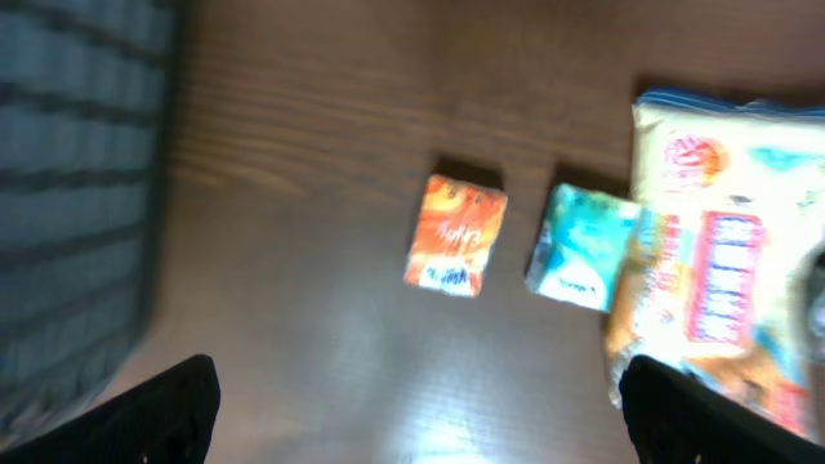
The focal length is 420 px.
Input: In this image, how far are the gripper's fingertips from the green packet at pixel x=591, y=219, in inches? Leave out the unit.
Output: 8
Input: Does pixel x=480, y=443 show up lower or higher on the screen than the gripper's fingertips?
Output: lower
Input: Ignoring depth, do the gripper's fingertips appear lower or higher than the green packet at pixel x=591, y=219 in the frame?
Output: lower
